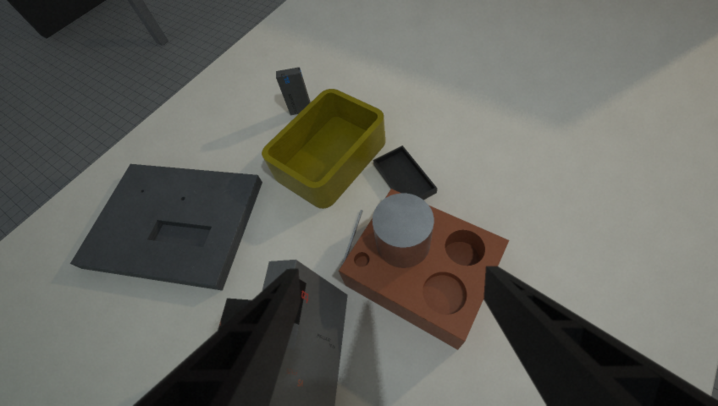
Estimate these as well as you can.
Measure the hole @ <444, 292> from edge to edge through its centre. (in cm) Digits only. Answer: 4
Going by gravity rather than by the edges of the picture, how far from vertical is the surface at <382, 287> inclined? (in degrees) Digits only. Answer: 90
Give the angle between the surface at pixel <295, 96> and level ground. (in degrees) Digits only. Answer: 90
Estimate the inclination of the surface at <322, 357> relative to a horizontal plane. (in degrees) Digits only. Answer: 73
